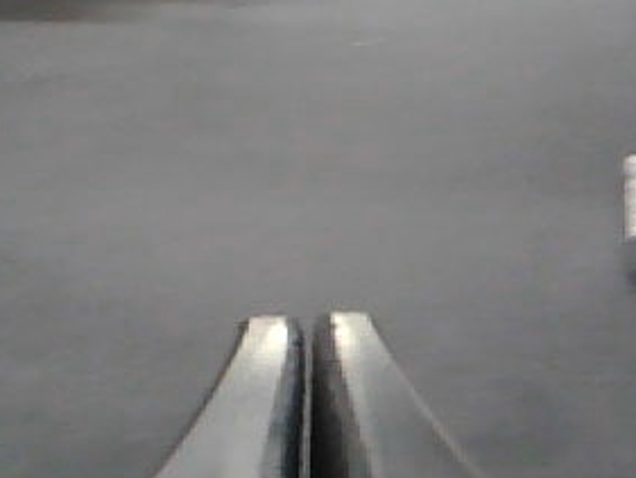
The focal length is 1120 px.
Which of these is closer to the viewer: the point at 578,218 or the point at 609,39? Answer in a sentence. The closer one is the point at 578,218.
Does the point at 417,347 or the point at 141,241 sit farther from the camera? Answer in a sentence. The point at 141,241 lies farther out.
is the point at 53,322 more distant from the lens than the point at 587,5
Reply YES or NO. NO
